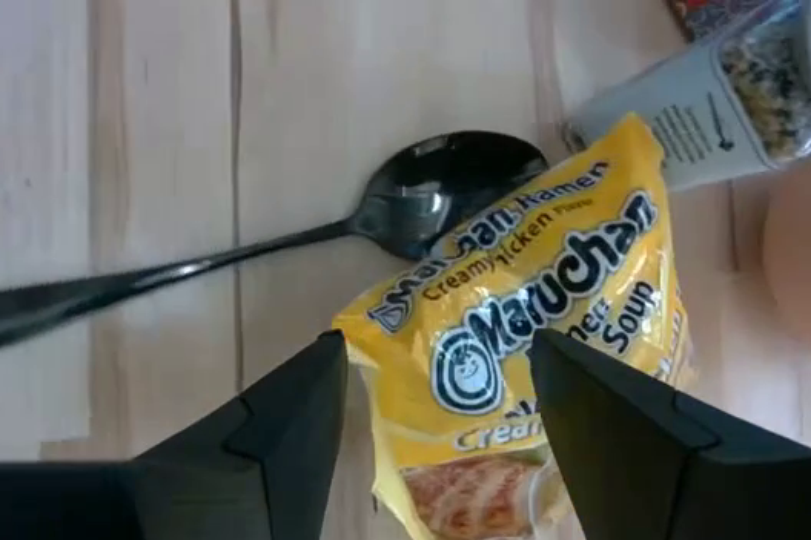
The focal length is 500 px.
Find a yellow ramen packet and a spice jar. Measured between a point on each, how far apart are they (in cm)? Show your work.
Yellow ramen packet: at (556, 263), depth ≈ 14.8 cm
Spice jar: at (785, 82), depth ≈ 13.1 cm
Offset in the image plane ≈ 7.3 cm
Depth offset = 14.8 − 13.1 = 1.7 cm
Distance = √(offset in the image plane² + depth offset²) = √(7.3² + 1.7²) = 7.5 cm
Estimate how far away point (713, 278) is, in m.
0.237
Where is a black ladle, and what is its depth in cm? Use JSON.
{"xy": [458, 169], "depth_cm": 17.7}
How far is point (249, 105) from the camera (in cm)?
17.3
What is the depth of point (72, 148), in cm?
15.6
